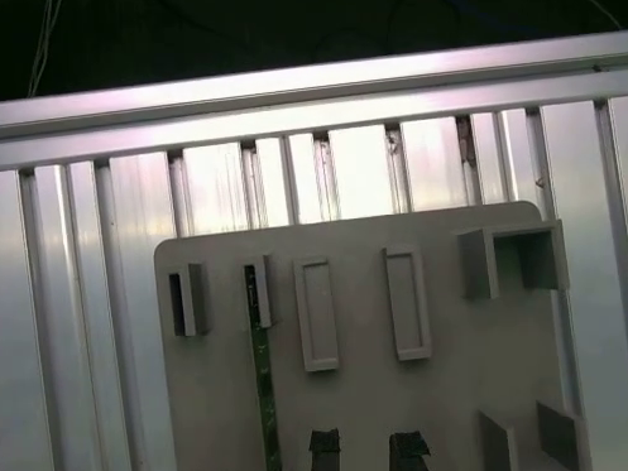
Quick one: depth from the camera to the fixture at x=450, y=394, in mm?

~258mm

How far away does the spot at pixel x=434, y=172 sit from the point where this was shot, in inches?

~10.8in

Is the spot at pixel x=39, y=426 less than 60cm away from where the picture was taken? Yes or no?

yes

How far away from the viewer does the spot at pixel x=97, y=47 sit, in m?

~1.136m

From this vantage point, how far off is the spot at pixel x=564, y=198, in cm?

~27.4cm

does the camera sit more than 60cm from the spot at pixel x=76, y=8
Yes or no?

yes

